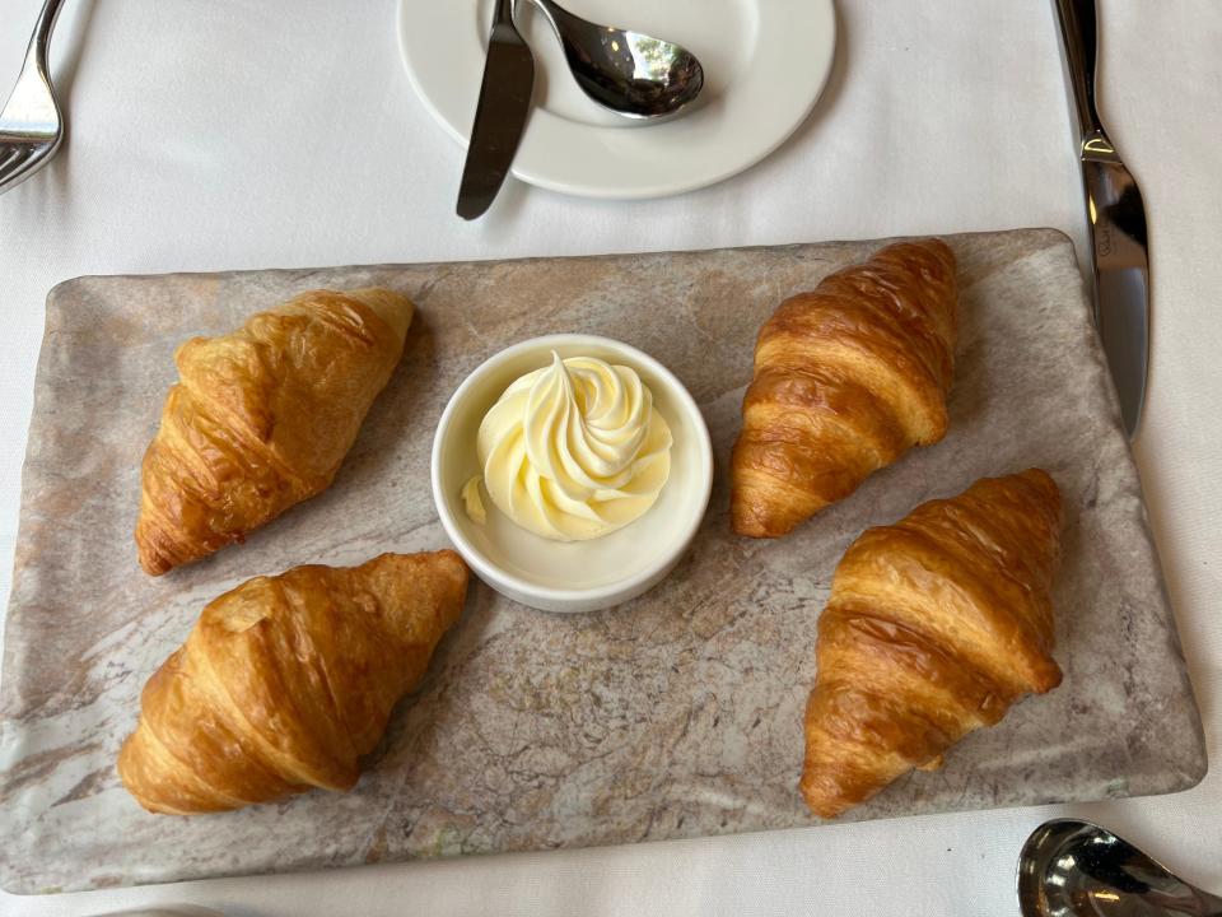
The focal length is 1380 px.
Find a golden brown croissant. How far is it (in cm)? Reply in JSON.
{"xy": [289, 683], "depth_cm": 34.9}
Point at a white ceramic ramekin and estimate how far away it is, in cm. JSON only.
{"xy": [572, 561], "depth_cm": 39.5}
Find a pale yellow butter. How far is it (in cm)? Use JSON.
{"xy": [573, 451], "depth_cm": 38.4}
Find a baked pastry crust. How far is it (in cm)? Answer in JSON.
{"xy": [931, 634], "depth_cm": 36.2}
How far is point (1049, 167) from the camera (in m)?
0.484
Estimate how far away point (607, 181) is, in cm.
46.1
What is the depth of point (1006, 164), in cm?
48.4
